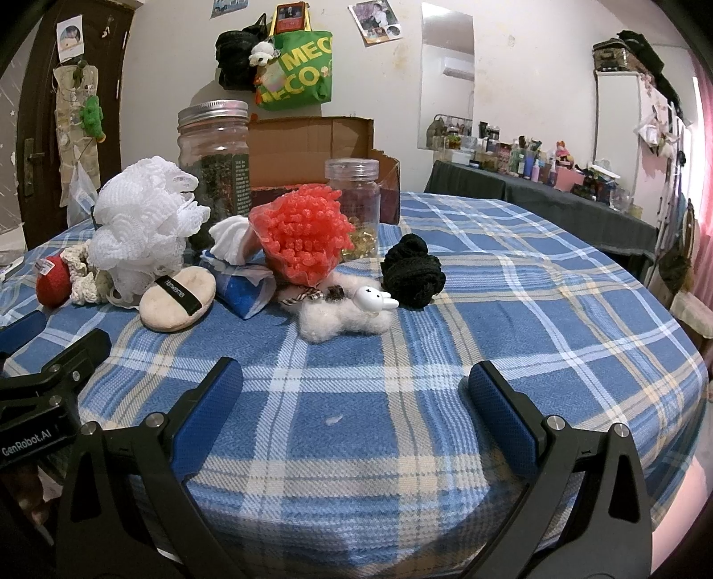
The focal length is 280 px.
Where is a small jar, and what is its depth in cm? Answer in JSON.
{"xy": [351, 200], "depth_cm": 19.2}
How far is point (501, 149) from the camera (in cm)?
103.2
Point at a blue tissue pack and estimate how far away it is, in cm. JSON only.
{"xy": [245, 285], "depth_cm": 14.8}
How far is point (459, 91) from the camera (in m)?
1.09
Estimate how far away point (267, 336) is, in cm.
13.1
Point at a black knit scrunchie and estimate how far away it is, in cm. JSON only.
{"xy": [414, 271], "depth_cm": 15.0}
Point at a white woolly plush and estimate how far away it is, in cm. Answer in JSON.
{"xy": [343, 316], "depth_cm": 13.2}
